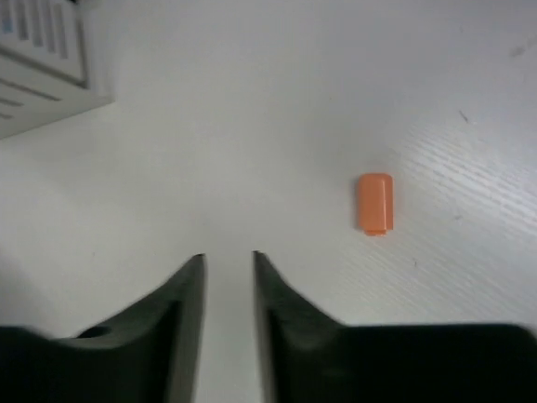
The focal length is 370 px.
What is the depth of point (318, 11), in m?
0.280
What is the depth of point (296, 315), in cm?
8.4
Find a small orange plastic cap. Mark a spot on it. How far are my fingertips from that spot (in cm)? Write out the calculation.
Where the fingertips would meet: pixel (228, 261), depth ≈ 14.9 cm
Small orange plastic cap: pixel (374, 185), depth ≈ 25.1 cm
Ahead = object depth - fingertip depth = 25.1 - 14.9 = 10.2 cm
Right of the fingertips ≈ 9.7 cm
Down from the fingertips ≈ -3.9 cm
Straight-line distance = √(ahead² + right² + down²) = √(10.2² + 9.7² + (-3.9)²) = 14.6 cm
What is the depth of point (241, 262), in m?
0.306
